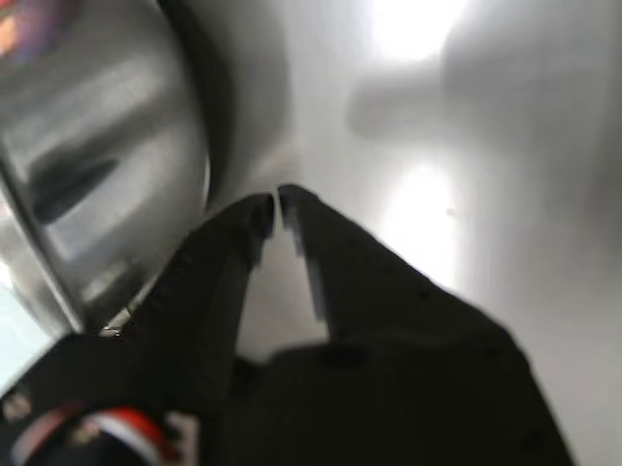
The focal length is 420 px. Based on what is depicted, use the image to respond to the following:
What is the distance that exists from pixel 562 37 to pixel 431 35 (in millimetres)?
43

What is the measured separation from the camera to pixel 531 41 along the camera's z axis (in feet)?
0.313

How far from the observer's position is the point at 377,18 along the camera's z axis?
0.118 m

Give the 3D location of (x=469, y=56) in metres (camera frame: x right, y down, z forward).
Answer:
(0.052, -0.055, 0.110)

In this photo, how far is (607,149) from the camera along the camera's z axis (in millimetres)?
98

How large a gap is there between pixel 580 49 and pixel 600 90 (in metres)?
0.014

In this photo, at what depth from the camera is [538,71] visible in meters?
0.099

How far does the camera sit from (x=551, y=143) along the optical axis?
110 mm

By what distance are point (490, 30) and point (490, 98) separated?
2.3cm

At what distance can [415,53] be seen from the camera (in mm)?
119

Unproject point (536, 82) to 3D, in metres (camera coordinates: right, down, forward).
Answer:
(0.071, -0.046, 0.102)

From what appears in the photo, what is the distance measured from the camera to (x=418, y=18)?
11.1 centimetres

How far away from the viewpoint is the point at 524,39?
96 mm

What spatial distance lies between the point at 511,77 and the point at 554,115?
1.8 centimetres

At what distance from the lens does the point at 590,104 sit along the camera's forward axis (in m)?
0.095

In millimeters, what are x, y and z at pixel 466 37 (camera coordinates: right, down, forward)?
(50, -60, 106)
